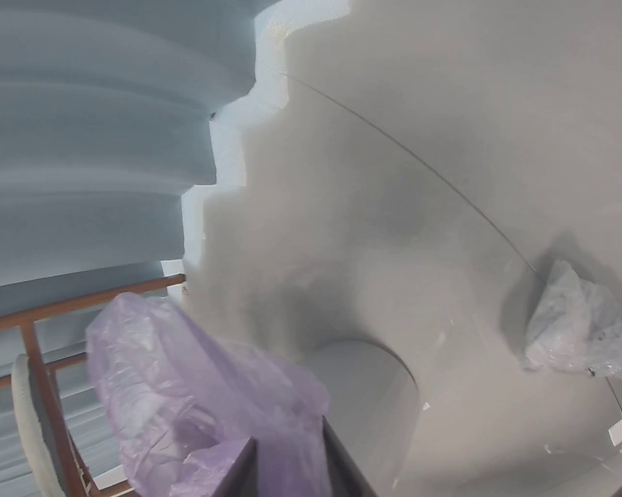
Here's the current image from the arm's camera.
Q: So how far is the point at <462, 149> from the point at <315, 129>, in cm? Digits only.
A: 19.5
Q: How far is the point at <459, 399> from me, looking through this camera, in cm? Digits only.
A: 25.7
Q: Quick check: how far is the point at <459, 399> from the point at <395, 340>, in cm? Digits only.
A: 11.3
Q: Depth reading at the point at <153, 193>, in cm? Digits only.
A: 46.2
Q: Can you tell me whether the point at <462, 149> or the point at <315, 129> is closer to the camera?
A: point at <462, 149>
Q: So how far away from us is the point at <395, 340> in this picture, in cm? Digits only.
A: 30.5
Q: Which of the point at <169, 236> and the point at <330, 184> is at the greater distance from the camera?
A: point at <169, 236>
